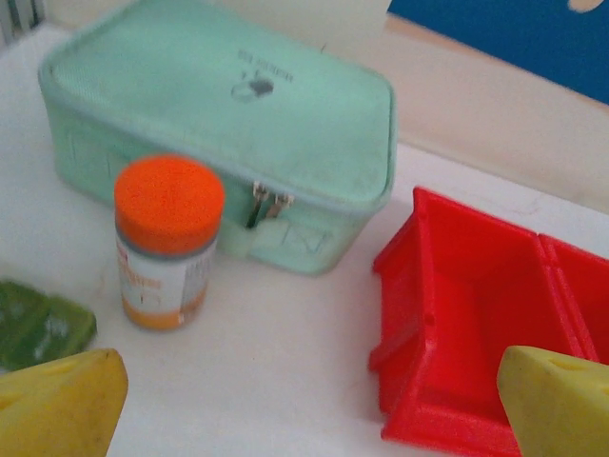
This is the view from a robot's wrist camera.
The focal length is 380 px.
**To bring the dark green block seen at (38, 328) toward the orange-capped bottle seen at (166, 243), should the gripper drag it leftward in the image?**
no

**Would pushing the dark green block seen at (38, 328) to the right, as seen from the camera, move it toward the orange-capped bottle seen at (166, 243)?**
yes

